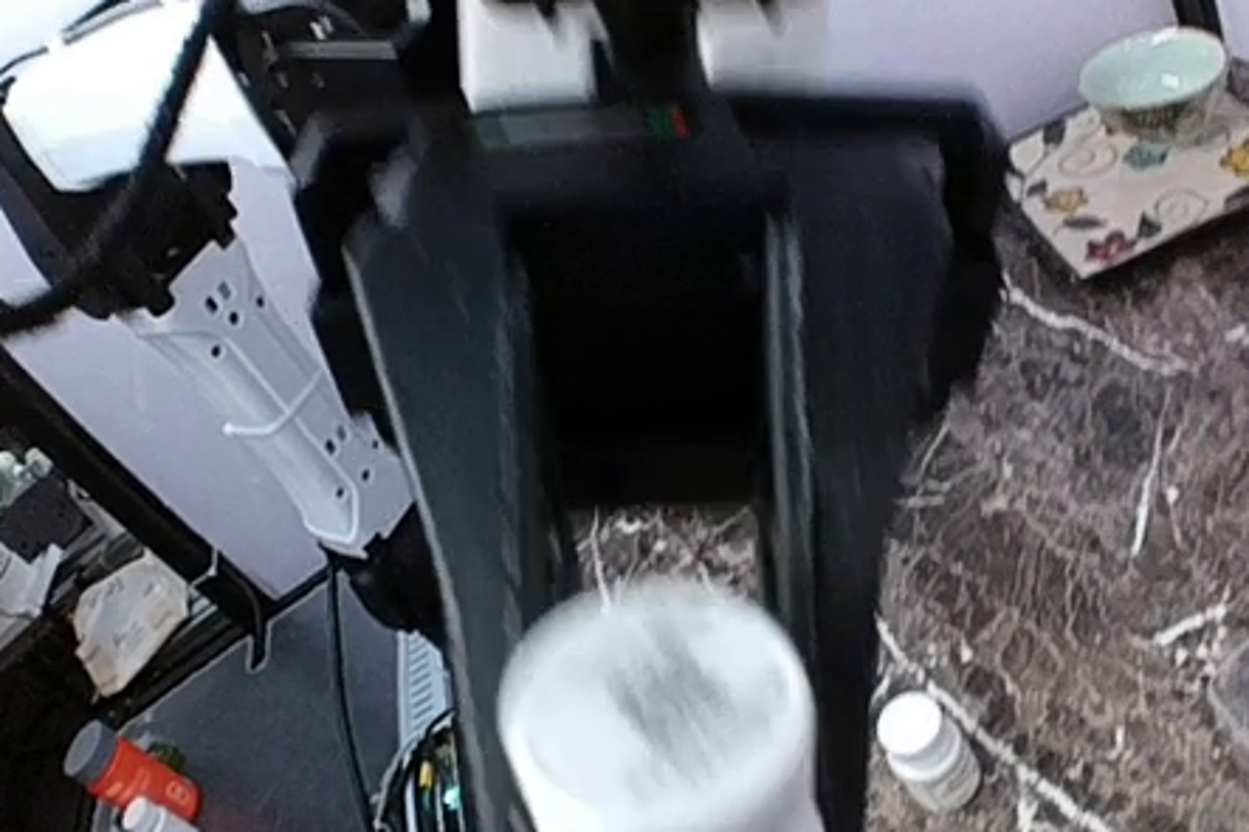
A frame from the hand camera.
Query: If the bowl at (1151, 83) and the small white bottle at (926, 745) were each packed in a box cut exactly to size, which box would the bowl at (1151, 83) go into, the smaller box or the bigger box?
Result: the bigger box
Query: A snug case is made for the bowl at (1151, 83) and another for the small white bottle at (926, 745). Which case should the gripper reach for to store the bowl at (1151, 83), the bigger box or the smaller box?
Result: the bigger box
